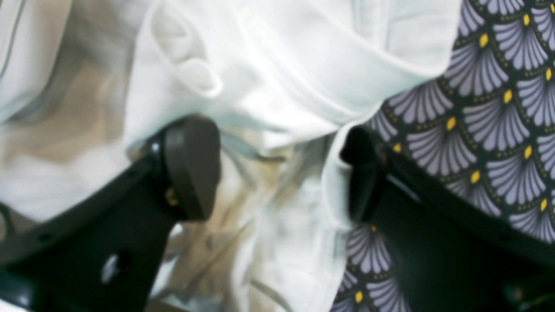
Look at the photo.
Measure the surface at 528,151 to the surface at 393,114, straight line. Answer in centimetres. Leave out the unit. 6.7
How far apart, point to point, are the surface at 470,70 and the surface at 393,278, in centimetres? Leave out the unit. 10.8
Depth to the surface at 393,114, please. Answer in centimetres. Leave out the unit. 11.1
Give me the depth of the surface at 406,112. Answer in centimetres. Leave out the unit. 11.1
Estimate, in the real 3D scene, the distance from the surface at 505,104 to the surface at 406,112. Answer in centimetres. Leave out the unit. 4.5
